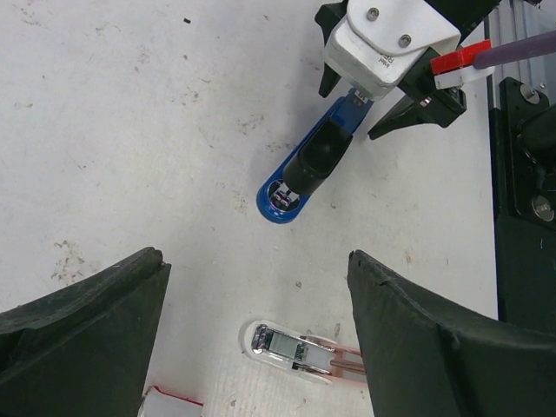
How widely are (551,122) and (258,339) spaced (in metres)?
0.38

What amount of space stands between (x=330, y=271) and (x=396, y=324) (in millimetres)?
213

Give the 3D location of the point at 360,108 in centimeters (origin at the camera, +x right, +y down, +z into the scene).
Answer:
(6.4, -7.8, 29.7)

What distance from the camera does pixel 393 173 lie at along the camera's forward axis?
1.193 ft

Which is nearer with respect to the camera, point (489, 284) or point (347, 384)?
point (347, 384)

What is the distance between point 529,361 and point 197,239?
0.811ft

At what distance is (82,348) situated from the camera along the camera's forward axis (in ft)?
0.27

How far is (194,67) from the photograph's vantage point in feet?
1.09

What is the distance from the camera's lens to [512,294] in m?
0.36

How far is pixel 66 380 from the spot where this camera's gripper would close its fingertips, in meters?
0.08

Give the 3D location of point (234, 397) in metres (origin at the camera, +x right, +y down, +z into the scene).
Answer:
(-0.028, 0.124, 0.244)

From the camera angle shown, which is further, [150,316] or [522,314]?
[522,314]

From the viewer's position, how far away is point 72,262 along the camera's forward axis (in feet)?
0.79

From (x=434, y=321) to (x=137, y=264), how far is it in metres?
0.09

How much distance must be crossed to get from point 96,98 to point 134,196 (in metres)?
0.09

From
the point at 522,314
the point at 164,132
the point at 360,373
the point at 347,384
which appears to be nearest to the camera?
the point at 360,373

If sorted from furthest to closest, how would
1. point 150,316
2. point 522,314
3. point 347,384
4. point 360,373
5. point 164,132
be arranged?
point 522,314
point 164,132
point 347,384
point 360,373
point 150,316

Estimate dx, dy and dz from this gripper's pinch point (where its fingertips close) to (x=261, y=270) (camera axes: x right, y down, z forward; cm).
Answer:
(-0.3, 2.8, 13.4)

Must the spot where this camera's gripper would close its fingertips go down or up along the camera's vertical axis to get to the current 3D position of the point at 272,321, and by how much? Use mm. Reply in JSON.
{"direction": "down", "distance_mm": 63}

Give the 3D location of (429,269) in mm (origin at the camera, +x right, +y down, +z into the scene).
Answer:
(134, 54, 336)

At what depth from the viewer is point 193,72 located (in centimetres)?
33.0

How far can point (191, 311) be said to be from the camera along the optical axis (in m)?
0.26

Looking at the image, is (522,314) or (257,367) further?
(522,314)

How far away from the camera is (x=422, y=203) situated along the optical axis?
362 mm

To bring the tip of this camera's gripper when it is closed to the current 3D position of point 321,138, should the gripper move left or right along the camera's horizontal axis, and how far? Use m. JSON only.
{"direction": "right", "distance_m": 0.039}

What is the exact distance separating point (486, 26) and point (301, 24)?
295 mm

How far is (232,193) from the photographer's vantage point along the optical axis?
29.9 centimetres
